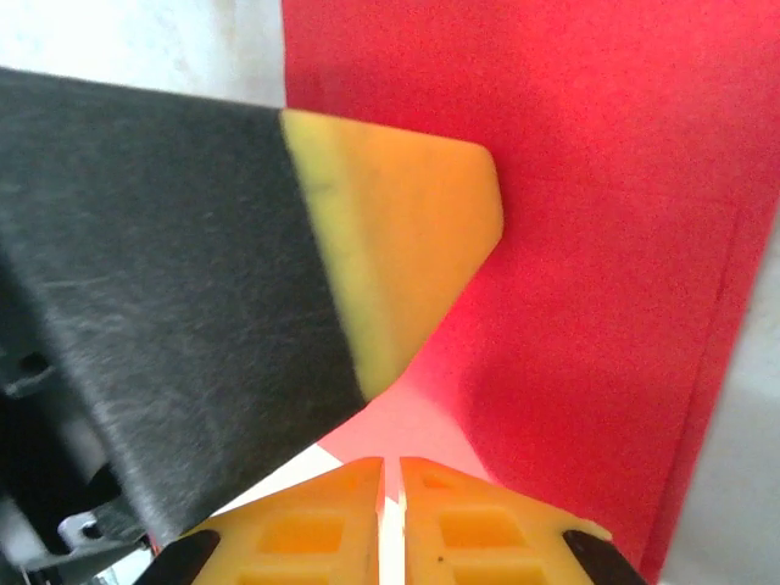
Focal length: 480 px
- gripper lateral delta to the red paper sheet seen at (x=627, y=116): right by 0.031 m
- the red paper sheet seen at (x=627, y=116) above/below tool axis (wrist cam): up by 0.067 m
